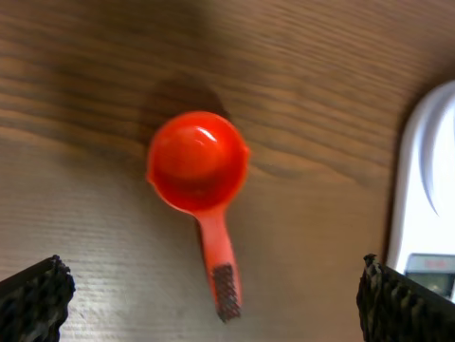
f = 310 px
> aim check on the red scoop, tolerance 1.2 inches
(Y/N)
Y
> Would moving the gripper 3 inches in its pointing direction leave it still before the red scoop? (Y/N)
Y
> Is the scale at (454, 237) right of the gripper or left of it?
right
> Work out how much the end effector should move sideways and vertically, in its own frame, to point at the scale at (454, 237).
right 8.4 inches, down 4.0 inches
